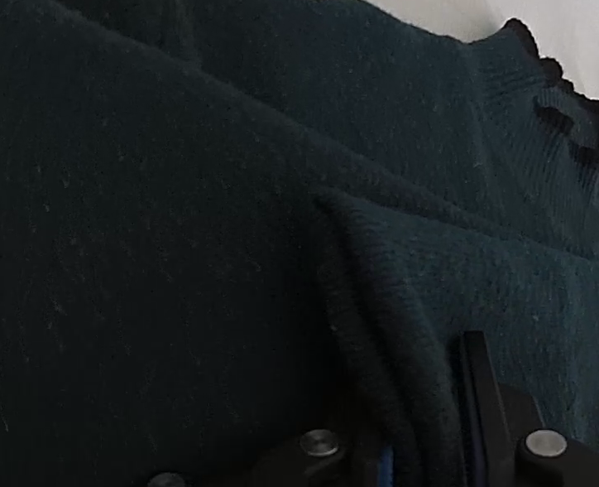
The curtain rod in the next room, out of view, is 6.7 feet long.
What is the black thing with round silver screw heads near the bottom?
It looks like part of the robot's own gripper.

i need the depth for the dark green knitted sweater located at 115,219
Approximately 3.2 inches.

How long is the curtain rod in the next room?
6.7 feet

Less than 16 inches from the camera: is that where the point located at 560,104 is?
Yes.

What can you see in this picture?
A dark knitted garment on a pale surface, with parts of a black gripper at the bottom edge.

Report the depth value at the spot at 587,421.
Approximately 5.6 inches.

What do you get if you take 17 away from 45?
28

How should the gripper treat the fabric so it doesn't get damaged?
Grip gently and avoid snagging the knit.

